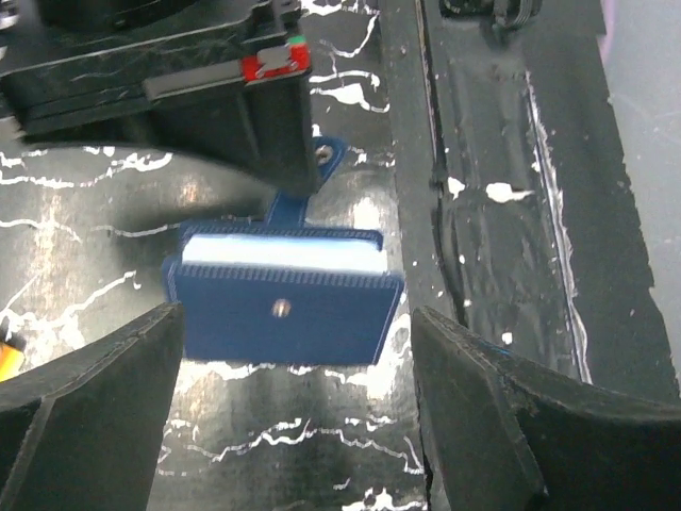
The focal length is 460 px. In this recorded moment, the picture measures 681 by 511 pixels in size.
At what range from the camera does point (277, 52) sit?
0.131m

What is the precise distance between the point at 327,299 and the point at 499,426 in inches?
4.97

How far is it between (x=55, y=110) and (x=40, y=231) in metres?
0.151

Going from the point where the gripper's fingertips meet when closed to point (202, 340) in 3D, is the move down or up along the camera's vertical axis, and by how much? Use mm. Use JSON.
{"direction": "down", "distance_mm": 23}

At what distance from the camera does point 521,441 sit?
78 mm

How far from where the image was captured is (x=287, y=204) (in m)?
0.233

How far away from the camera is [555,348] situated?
277 millimetres

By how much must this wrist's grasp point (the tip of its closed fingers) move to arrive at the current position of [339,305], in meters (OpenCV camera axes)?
(0.014, 0.003, 0.062)

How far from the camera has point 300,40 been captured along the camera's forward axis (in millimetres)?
135

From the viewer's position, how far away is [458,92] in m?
0.316

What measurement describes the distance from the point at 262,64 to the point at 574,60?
0.279 metres

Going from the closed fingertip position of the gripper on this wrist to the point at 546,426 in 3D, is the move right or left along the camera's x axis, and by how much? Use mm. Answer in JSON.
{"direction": "right", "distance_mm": 46}

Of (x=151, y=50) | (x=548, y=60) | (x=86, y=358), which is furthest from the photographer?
(x=548, y=60)

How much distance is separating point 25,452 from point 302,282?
141mm

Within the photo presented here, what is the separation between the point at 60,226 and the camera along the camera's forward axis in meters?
0.255

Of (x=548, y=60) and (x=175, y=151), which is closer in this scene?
(x=175, y=151)

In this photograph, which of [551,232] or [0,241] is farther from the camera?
[551,232]

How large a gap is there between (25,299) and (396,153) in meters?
0.237

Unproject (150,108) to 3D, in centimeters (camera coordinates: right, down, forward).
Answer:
(-6.1, -4.7, 14.3)

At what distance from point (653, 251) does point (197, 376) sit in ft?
0.934

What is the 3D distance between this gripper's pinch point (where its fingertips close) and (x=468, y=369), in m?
0.064

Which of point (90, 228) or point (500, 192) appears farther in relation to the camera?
point (500, 192)

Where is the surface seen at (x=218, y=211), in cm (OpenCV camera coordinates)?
(-7.3, -2.6, 27.0)

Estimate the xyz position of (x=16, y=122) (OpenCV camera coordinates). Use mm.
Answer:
(-91, -37, 122)

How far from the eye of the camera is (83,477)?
3.09 inches

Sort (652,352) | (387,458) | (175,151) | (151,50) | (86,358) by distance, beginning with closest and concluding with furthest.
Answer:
(86,358), (151,50), (175,151), (387,458), (652,352)

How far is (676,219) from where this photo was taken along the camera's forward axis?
0.307 m
